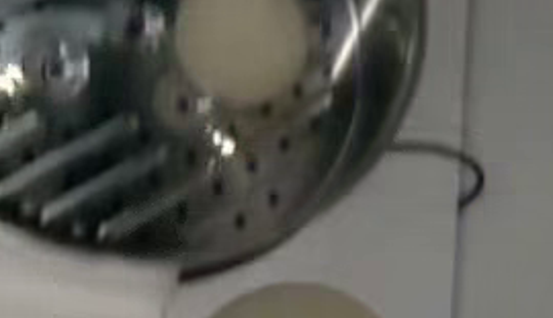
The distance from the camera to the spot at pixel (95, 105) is 374 millimeters.
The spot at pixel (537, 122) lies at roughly 653 millimeters from the camera.
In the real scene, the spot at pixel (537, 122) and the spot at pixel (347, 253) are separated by 243 millimeters, point to point.
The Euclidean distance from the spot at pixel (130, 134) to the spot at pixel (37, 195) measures 60 millimeters.
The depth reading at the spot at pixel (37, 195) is 350 millimeters.
